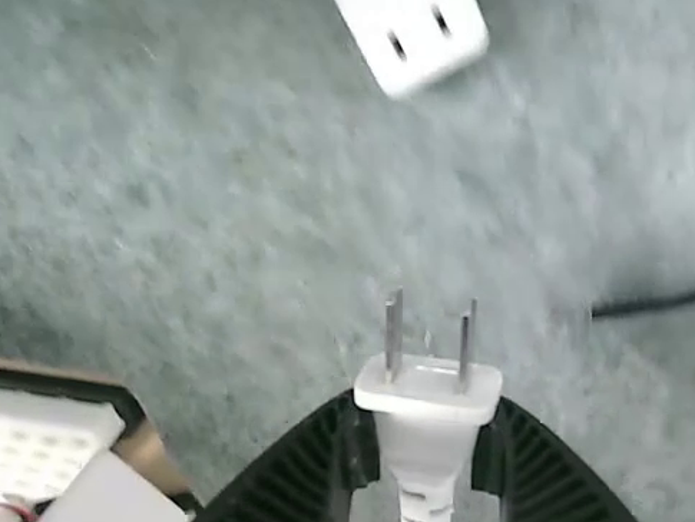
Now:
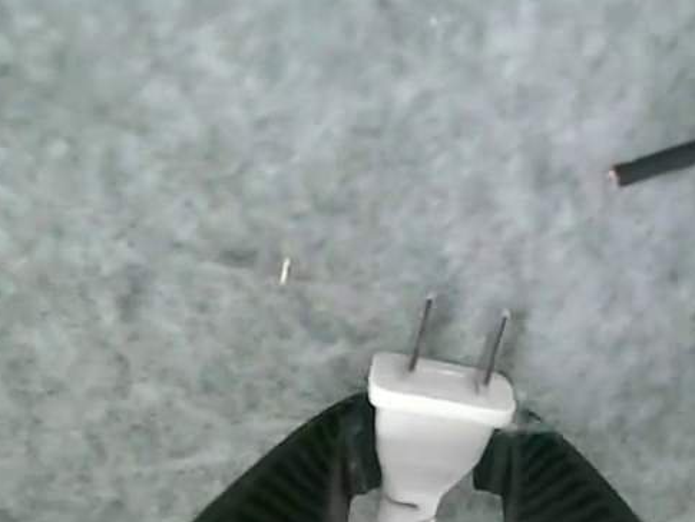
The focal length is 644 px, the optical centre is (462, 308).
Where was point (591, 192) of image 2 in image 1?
[578, 321]
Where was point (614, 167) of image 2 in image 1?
[592, 311]
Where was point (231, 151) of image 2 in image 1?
[410, 288]
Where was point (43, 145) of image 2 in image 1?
[328, 277]
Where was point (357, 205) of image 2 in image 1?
[464, 316]
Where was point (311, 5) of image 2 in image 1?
[458, 234]
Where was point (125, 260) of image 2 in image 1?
[352, 328]
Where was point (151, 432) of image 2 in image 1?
hidden
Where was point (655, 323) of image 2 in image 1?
[606, 386]
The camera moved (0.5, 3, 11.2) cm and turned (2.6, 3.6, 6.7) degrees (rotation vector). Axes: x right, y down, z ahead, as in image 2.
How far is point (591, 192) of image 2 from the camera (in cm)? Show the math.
In image 1: (578, 321)
Lens distortion: small
Without the rotation = (578, 321) rotated by (-2.6, -3.6, -6.7) degrees = (539, 339)
Parallax in y = 339 - 192 = 147 px
Pixels from centre = 339 - 308 = 31 px
Depth = (focal length · move down - pixels from centre · move ahead) / parallax = (644 · 3 - 31 · 11.2) / 147 = (1932 - 347.2) / 147 = 1584.8 / 147 = 10.8 cm
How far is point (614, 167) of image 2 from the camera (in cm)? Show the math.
In image 1: (592, 311)
Lens distortion: small
Without the rotation = (592, 311) rotated by (-2.6, -3.6, -6.7) degrees = (552, 327)
Parallax in y = 327 - 167 = 160 px
Pixels from centre = 327 - 308 = 19 px
Depth = (focal length · move down - pixels from centre · move ahead) / parallax = (644 · 3 - 19 · 11.2) / 160 = (1932 - 212.8) / 160 = 1719.2 / 160 = 10.7 cm
